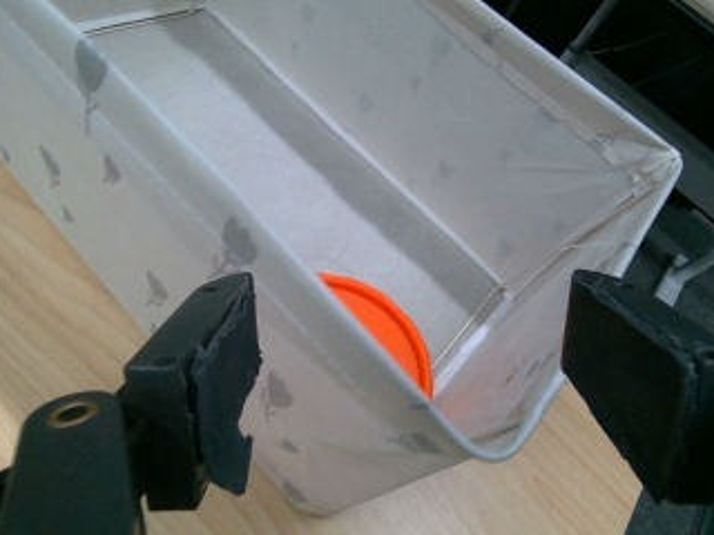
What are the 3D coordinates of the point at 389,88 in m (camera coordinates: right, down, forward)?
(0.030, -0.165, 0.443)

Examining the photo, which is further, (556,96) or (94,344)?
(556,96)

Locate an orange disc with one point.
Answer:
(384,328)

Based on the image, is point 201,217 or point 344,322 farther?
point 201,217

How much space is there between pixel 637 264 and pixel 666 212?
38.6 centimetres

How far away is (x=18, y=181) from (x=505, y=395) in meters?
0.36

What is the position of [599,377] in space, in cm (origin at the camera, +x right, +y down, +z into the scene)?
(4.3, 2.0, 8.5)

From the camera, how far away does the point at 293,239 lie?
1.356ft

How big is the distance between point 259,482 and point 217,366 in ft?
0.86

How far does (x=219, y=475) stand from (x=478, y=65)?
0.37 metres

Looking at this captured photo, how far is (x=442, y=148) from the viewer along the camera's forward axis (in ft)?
1.43

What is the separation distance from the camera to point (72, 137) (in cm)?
22.8

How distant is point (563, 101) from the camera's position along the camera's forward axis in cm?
34.6

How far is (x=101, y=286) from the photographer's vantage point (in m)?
0.34

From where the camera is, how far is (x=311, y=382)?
0.19 metres

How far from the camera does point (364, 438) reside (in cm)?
19.2

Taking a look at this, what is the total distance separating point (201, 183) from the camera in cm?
18.2

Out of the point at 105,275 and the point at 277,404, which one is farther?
the point at 105,275
